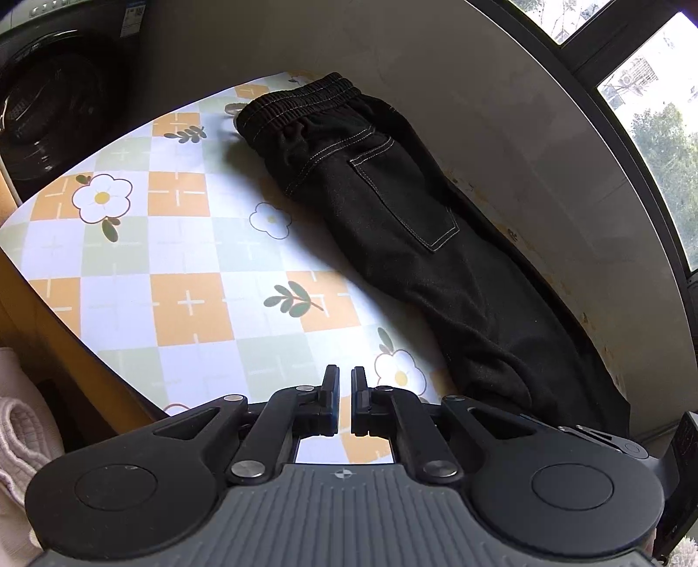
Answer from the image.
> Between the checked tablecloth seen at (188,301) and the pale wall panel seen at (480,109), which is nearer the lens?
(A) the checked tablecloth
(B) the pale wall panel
A
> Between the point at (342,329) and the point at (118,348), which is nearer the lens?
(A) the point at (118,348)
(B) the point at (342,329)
A
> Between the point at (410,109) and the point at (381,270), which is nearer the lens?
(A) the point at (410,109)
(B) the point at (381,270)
B
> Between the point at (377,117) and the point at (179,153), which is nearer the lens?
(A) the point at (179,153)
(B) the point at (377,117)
A
